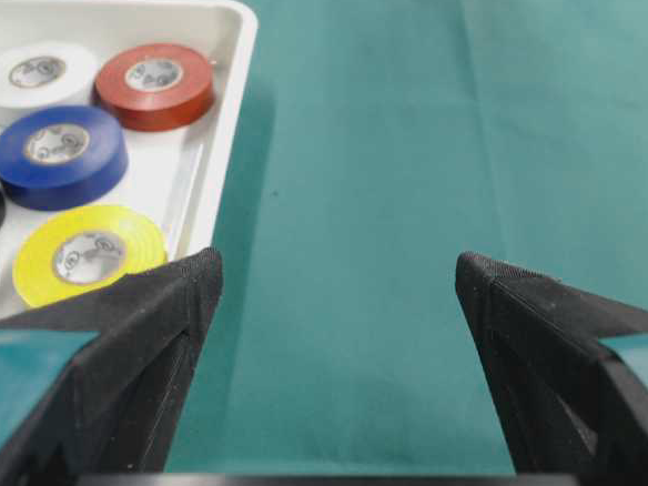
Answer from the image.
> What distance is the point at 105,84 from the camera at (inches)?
18.0
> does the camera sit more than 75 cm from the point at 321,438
nope
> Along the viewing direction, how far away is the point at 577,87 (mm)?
491
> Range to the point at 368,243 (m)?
0.390
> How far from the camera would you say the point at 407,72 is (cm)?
50.2
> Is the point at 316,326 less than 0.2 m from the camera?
nope
